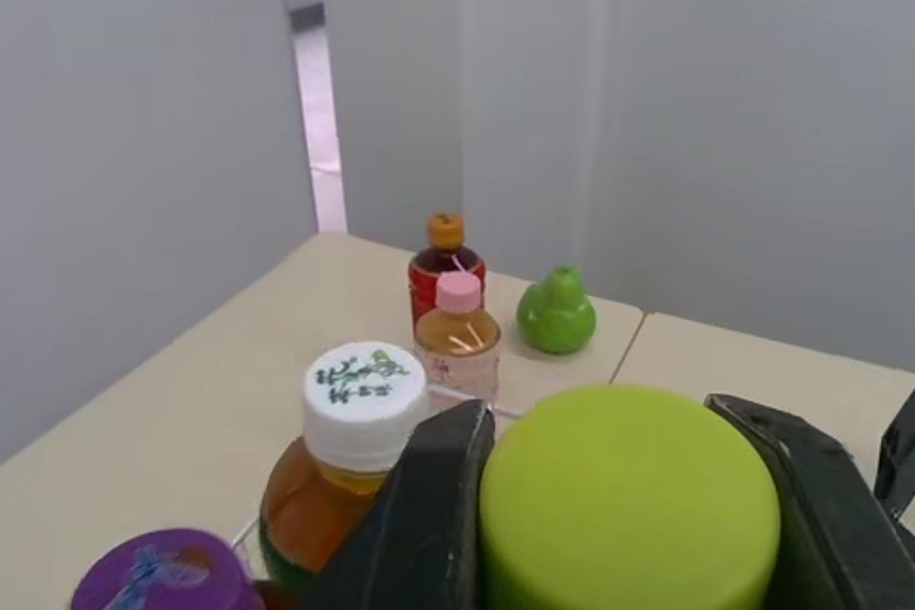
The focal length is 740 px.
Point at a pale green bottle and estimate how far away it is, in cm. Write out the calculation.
Position in the image: (633, 522)
Edge pixels: (485, 594), (765, 592)
Size in the image = √((765 - 485)² + (594 - 592)²) = 280 px
Real size ≈ 2.7 cm
Depth = focal length · real size / size in the image = 740 · 2.7 / 280 = 7.1 cm
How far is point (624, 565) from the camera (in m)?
0.067
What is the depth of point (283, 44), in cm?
86.4
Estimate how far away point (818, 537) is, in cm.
6.6
